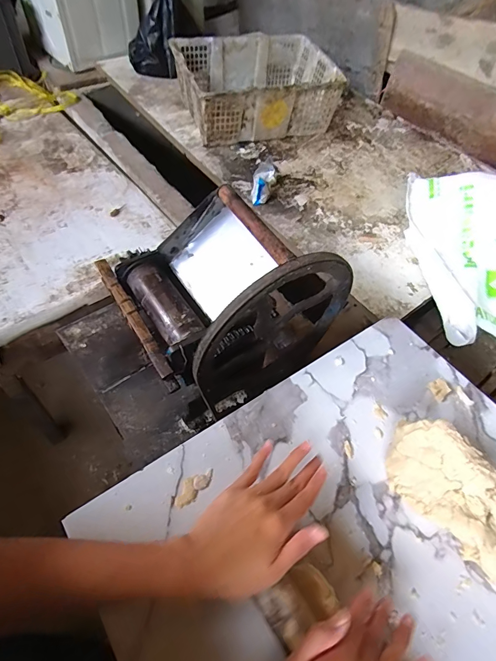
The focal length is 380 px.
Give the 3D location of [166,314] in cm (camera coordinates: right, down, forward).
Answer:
(-11.2, -2.2, 51.9)

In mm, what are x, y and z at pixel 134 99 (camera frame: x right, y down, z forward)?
(-373, -757, 1240)

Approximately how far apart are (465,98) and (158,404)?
134.6cm

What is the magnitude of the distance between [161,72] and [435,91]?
94.3 cm

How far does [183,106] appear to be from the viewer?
126.9 cm

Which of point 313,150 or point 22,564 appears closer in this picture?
point 22,564

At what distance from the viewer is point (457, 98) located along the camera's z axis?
1.242 m

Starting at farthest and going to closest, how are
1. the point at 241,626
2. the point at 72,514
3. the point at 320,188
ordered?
the point at 320,188
the point at 72,514
the point at 241,626

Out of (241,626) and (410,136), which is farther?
(410,136)

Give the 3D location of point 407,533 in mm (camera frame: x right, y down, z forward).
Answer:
(166, 210, 392)

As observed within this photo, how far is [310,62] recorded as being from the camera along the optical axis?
1.268 meters

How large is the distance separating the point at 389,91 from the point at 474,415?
132.9 cm

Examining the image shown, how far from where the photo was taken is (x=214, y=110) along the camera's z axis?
1063mm

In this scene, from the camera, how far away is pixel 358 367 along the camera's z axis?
50.9 centimetres

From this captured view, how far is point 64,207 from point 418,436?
99.4cm

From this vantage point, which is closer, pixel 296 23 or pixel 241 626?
pixel 241 626

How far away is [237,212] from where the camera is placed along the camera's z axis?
1.724 feet

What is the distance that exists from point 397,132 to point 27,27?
1.508 meters

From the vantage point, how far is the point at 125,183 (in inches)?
42.33

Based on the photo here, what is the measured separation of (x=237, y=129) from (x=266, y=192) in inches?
11.42

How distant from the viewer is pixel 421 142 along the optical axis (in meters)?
1.286

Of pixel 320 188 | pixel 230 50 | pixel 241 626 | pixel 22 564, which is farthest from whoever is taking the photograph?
pixel 230 50

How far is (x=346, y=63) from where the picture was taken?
57.29 inches
